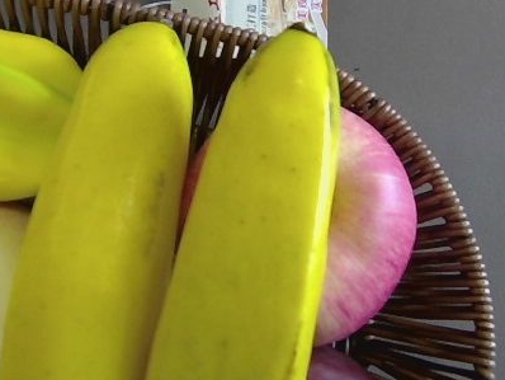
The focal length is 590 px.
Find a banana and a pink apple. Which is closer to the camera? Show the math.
Banana: pixel (231, 350), depth ≈ 11.9 cm
Pink apple: pixel (372, 233), depth ≈ 17.3 cm
Comparison: 11.9 < 17.3
Closer to the camera: banana
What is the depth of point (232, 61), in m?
0.228
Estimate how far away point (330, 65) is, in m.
0.151
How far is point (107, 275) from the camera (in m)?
0.147
